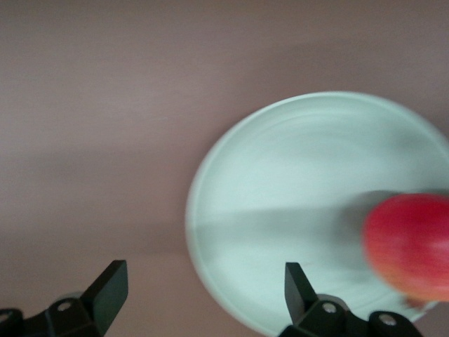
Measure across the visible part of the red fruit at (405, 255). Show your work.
Actual size ≈ 7.5 cm
Endpoints: (405, 194), (405, 294)
Size in the image = 294 − 194 = 100 px
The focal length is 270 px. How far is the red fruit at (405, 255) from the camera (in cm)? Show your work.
Depth = focal length × actual size ÷ size in the image = 270 × 7.5 ÷ 100 = 20.2 cm
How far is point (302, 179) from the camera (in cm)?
24.0
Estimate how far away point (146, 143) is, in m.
0.257
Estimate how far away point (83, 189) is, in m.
0.276
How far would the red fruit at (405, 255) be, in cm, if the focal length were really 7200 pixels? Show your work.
Depth = focal length × actual size ÷ size in the image = 7200 × 7.5 ÷ 100 = 540.0 cm
